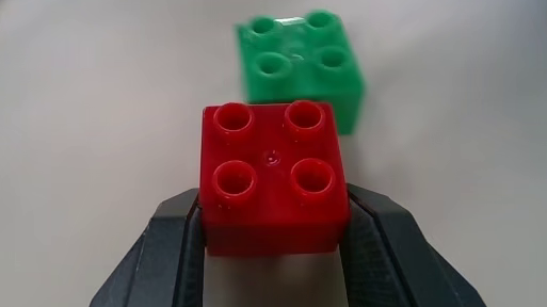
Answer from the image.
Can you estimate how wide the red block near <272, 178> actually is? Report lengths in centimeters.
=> My estimate is 2.9cm.
